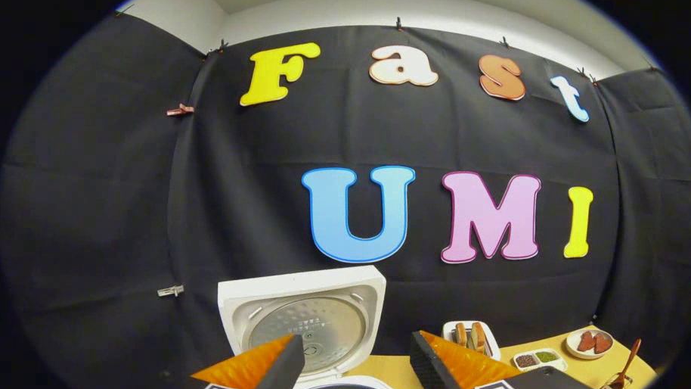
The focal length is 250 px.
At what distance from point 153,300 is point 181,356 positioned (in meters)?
0.29

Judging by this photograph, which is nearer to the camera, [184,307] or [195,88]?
[184,307]

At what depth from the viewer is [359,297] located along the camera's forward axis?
0.33m

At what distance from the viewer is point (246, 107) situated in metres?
0.79

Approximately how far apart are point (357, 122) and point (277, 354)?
29.16 inches

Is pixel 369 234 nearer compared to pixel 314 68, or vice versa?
pixel 369 234

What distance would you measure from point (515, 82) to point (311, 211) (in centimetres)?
96.4

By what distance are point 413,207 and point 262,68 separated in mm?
817

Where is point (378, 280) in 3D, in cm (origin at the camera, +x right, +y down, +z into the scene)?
(4.9, 14.3, 33.4)

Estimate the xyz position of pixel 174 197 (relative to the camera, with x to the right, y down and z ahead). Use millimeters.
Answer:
(-632, -14, 735)

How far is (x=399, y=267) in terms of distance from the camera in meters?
0.67

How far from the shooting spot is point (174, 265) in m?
0.69

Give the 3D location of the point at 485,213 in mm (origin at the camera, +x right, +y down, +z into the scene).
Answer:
(432, 55, 657)

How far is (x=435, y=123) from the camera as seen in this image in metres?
0.72

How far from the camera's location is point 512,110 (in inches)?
26.90

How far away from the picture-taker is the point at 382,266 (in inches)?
26.60

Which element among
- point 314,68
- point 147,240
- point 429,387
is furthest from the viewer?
point 314,68

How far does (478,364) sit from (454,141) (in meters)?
0.75

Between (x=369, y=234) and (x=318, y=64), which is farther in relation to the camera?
(x=318, y=64)

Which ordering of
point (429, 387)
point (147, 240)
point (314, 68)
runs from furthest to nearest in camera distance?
point (314, 68) > point (147, 240) > point (429, 387)

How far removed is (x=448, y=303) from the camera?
0.64m

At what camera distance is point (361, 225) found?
706mm

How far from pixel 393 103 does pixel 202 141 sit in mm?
699
